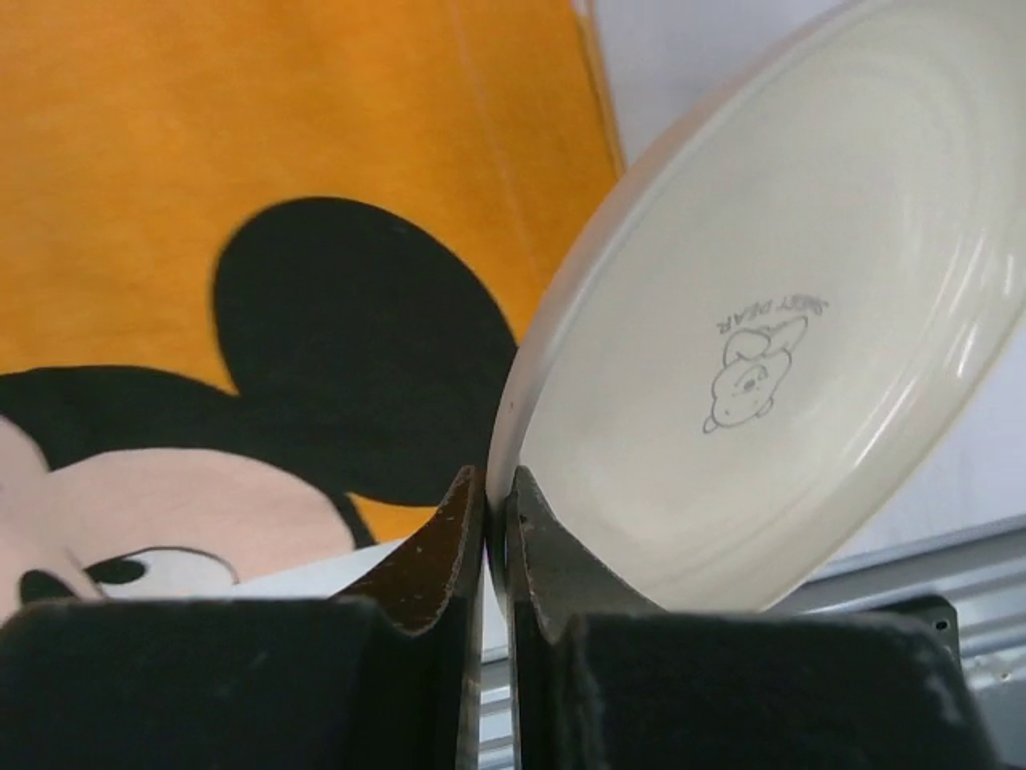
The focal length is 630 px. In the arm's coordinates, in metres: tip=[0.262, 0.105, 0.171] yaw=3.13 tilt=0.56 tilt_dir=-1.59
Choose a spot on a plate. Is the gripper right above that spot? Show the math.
Plate: pixel (778, 313)
Where the gripper would land: (500, 330)
Gap right in the image ≈ 0.079 m
Gap up in the image ≈ 0.033 m
Image right, in the arm's axes = (cos(yaw), sin(yaw)) = (cos(3.13), sin(3.13)) = (-1.000, 0.012)
Image up, in the arm's axes = (-sin(yaw), cos(yaw)) = (-0.012, -1.000)
Move = gap right × image right + gap up × image up = 0.079 × (-1.000, 0.012) + 0.033 × (-0.012, -1.000) = (-0.079, -0.032) m
New position = tip + move = (0.262, 0.105) + (-0.079, -0.032) = (0.183, 0.073) m
Length of the move = √((-0.079)² + (-0.032)²) = 0.085 m
Lined up (within 0.02 m)? 0.085 ≥ 0.02, so no
